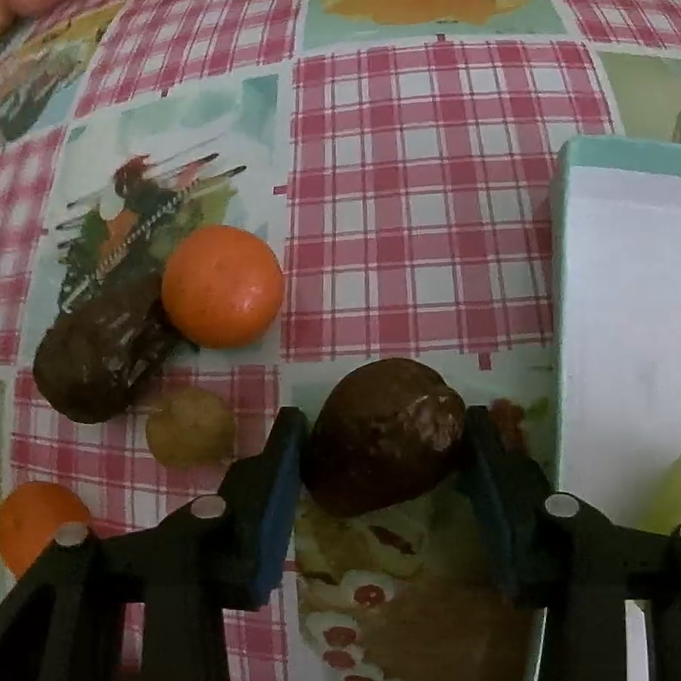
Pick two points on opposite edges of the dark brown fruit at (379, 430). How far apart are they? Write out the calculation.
Physical size ≈ 3.2 cm
Edge pixels: (359, 368), (403, 500)
Size in pixels = √((403 − 359)² + (500 − 368)²) = 139 px
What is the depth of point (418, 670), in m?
0.10
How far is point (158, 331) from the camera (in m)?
0.13
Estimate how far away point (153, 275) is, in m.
0.14
